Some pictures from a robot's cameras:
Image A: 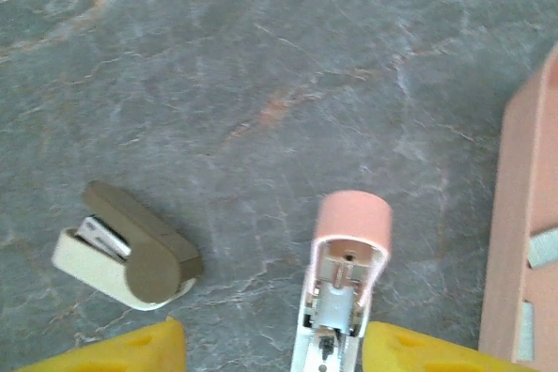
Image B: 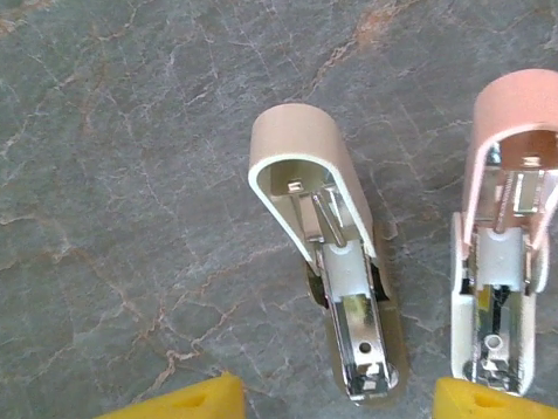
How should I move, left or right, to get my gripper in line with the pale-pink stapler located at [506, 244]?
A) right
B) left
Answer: A)
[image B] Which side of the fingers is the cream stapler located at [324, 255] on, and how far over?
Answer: Left: 0.2in
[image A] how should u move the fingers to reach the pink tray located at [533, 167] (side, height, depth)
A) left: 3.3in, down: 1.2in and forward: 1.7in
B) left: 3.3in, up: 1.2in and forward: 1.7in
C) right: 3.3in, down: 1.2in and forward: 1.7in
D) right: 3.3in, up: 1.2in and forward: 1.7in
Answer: D)
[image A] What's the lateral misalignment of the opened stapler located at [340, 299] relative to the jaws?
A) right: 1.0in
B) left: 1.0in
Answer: A)
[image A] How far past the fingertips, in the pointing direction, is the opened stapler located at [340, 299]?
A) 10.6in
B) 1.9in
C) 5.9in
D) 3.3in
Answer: B)
